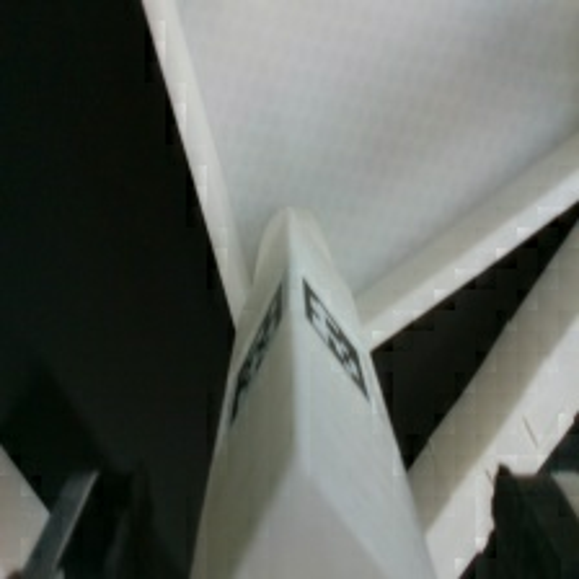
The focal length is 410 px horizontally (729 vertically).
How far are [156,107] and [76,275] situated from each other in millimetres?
58

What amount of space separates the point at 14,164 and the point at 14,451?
0.260 feet

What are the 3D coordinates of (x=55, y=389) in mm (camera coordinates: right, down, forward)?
(-113, 28, 195)

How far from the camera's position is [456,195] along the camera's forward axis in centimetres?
18.6

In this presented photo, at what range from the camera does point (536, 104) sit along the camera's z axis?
0.594 feet

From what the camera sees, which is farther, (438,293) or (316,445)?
(438,293)

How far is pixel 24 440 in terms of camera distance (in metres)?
0.20

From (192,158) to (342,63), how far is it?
69 millimetres

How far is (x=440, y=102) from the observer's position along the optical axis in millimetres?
180

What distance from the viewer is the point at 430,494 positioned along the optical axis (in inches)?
7.46

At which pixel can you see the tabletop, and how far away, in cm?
[363, 130], 18.1 cm

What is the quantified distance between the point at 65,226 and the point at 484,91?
0.19 m

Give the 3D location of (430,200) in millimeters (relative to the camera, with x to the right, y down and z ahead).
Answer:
(62, -22, 186)

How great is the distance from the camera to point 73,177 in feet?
0.59

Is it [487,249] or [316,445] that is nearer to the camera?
[316,445]

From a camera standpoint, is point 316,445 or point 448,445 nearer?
point 316,445

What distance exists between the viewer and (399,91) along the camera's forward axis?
180mm

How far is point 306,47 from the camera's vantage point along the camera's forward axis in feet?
0.58
